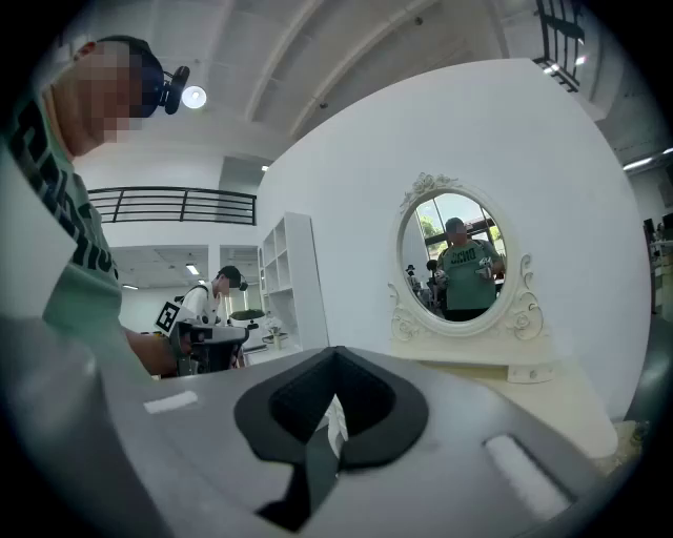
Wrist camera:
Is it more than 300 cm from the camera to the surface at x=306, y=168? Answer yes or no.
No
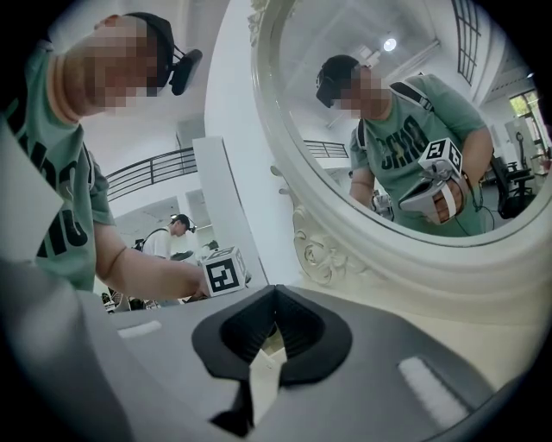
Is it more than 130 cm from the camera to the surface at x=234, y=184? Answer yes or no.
No
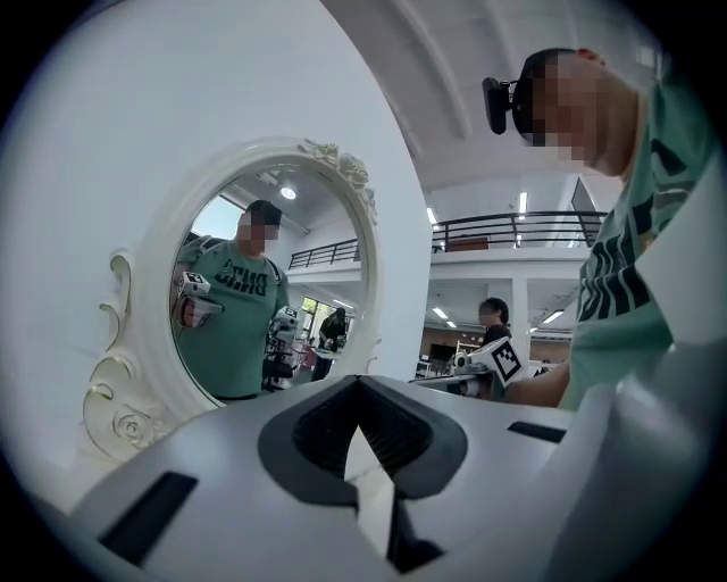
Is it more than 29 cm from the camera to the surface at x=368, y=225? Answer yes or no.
Yes
